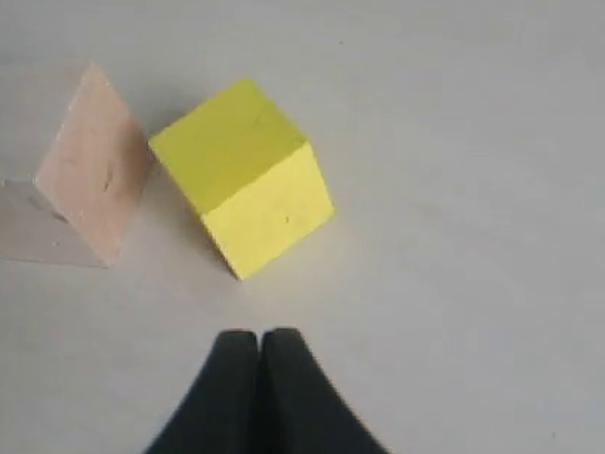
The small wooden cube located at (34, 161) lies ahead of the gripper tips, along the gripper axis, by 9.0 inches.
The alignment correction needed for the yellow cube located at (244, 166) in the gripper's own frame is 0.1 inches to the left and 1.3 inches down.
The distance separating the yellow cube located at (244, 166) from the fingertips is 8.3 inches.
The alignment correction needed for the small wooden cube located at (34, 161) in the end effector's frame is 4.0 inches to the left and 1.5 inches down.
